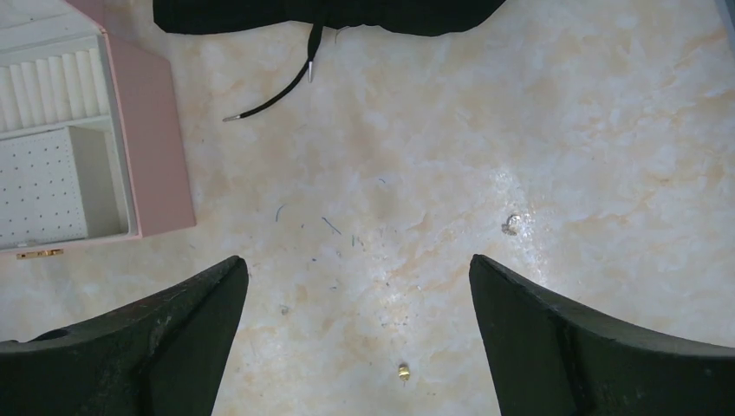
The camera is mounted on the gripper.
<question>Check whether the distance from the camera to the spot at pixel (520, 65) is below 20 cm.</question>
<answer>No.</answer>
<question>What's the distance from my viewpoint to the spot at pixel (530, 146)? Tell me briefly.</question>
<answer>The z-distance from the camera to the spot at pixel (530, 146) is 33.5 cm.</answer>
<question>i need the depth for the spot at pixel (339, 48)
Tell me briefly.</question>
<answer>In camera coordinates, the spot at pixel (339, 48) has a depth of 35.2 cm.</answer>
